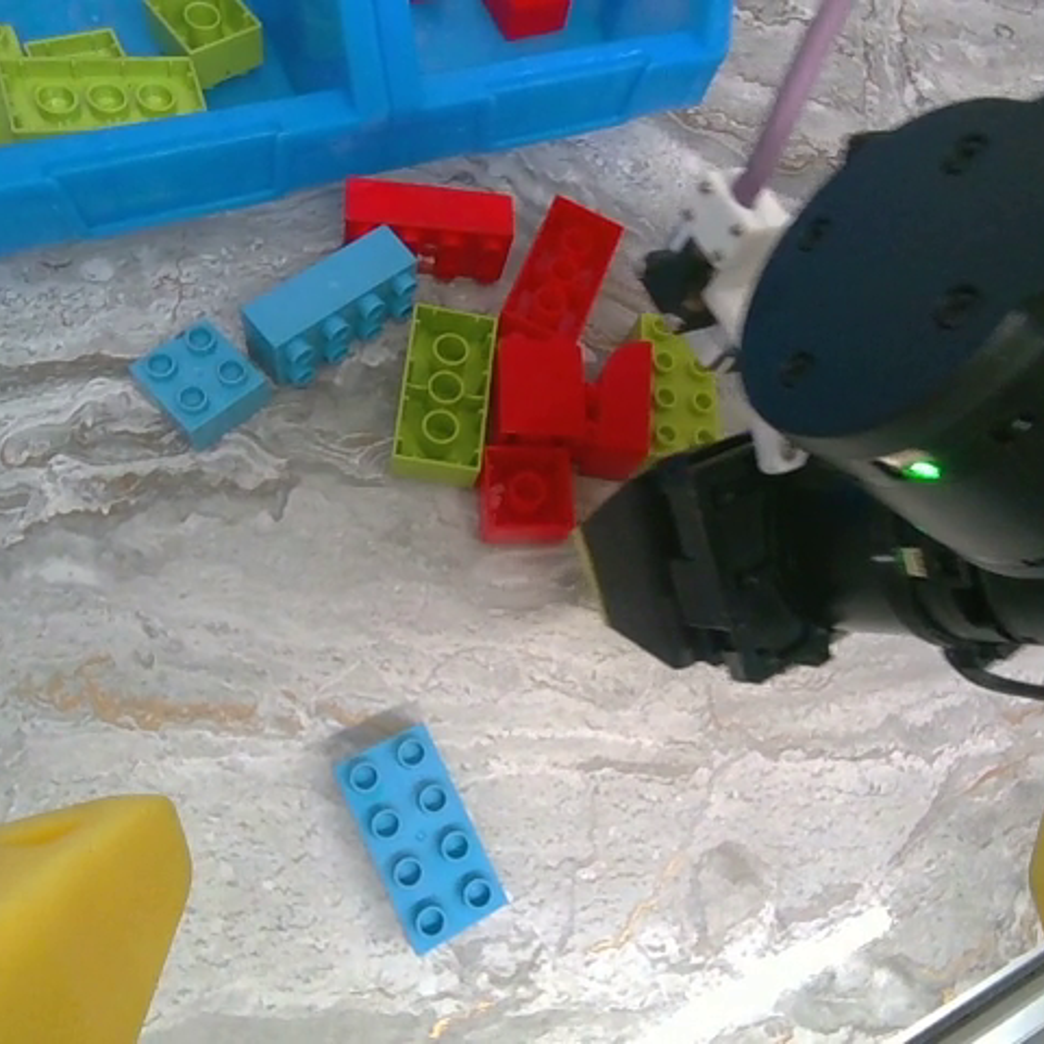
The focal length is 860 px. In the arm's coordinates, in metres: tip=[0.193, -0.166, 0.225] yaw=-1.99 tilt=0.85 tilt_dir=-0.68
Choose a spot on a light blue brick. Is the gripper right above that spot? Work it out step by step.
Light blue brick: at (418, 838)
Spot straight below the gripper: (433, 843)
Gap right in the image ≈ -0.005 m
Gap up in the image ≈ 0.002 m
Image right, in the arm's axes = (cos(yaw), sin(yaw)) = (cos(-1.99), sin(-1.99)) = (-0.407, -0.913)
Image up, in the arm's axes = (-sin(yaw), cos(yaw)) = (0.913, -0.407)
Move = gap right * image right + gap up * image up = -0.005 * (-0.407, -0.913) + 0.002 * (0.913, -0.407) = (0.004, 0.004) m
Target = tip + move = (0.193, -0.166) + (0.004, 0.004) = (0.197, -0.162) m
Distance to move = sqrt(0.004^2 + 0.004^2) = 0.006 m
Lined up (within 0.02 m)? 0.006 < 0.02, so yes
